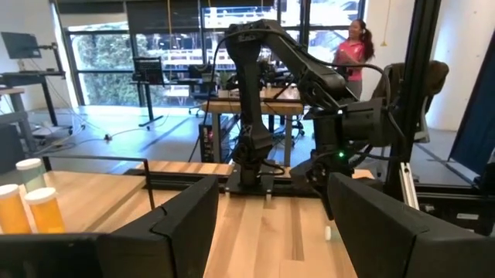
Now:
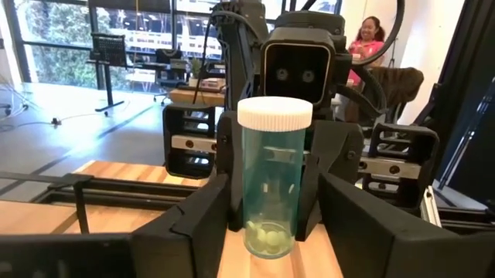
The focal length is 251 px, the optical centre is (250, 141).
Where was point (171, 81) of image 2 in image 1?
[203, 94]
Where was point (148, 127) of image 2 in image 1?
[186, 137]
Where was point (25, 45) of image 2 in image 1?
[79, 74]
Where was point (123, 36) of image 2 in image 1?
[159, 57]
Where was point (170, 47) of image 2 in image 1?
[201, 62]
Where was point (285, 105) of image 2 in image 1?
moved
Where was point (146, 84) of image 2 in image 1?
[181, 98]
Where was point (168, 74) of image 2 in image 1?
[200, 88]
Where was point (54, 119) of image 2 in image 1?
[106, 135]
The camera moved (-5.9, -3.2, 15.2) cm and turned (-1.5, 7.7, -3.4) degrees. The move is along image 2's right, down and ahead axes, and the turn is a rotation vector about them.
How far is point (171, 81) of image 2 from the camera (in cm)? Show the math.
Match in image 1: (203, 94)
Lens distortion: small
With the camera's turn undone = (203, 94) rotated by (1.5, -7.7, 3.4) degrees = (170, 82)
Parallax in x = 170 - 171 = -1 px, too small to triangulate
Depth: about 384.5 cm
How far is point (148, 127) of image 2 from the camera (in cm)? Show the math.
Match in image 1: (186, 137)
Lens distortion: small
With the camera's turn undone = (186, 137) rotated by (1.5, -7.7, 3.4) degrees = (149, 125)
Parallax in y = 125 - 127 = -2 px, too small to triangulate
Depth: about 328.7 cm
